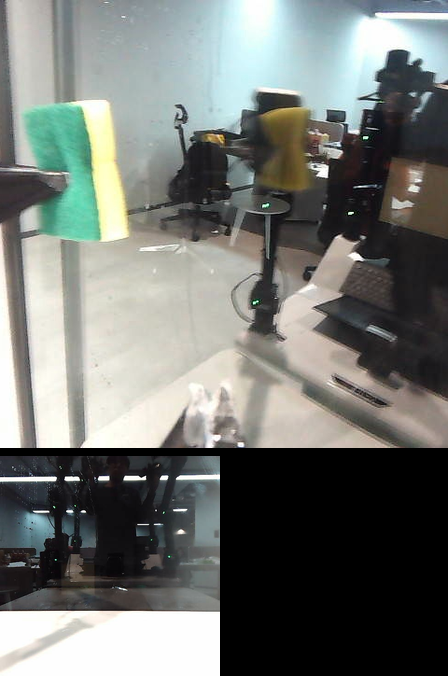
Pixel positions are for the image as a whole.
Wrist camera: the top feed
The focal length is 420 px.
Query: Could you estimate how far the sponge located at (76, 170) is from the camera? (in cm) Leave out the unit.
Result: 32.6
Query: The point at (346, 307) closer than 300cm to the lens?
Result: Yes.
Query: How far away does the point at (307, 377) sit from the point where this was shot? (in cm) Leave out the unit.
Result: 104.8
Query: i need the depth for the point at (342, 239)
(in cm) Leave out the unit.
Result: 152.5
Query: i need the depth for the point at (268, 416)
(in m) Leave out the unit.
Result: 0.941
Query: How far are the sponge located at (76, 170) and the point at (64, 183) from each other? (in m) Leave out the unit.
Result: 0.017
